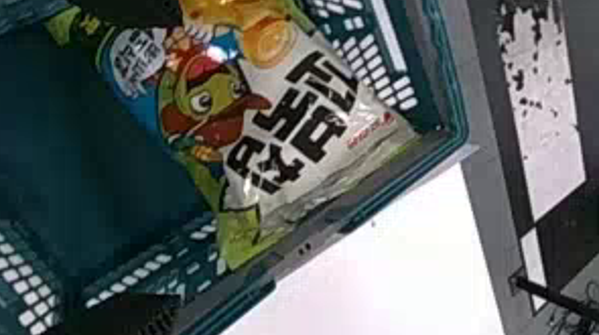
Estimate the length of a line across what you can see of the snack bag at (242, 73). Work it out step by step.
Actual size ≈ 13.5 cm
Edge pixels: (159, 137), (310, 21)
Size in the image = √((310 - 159)² + (137 - 21)²) = 190 px
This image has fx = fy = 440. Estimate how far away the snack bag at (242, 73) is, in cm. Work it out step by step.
Depth = focal length × actual size / size in the image = 440 × 13.5 / 190 = 31.3 cm
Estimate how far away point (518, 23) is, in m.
1.676
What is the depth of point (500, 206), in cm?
178.0
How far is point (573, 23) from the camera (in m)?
1.861
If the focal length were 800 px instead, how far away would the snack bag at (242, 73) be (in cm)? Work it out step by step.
Depth = focal length × actual size / size in the image = 800 × 13.5 / 190 = 56.8 cm
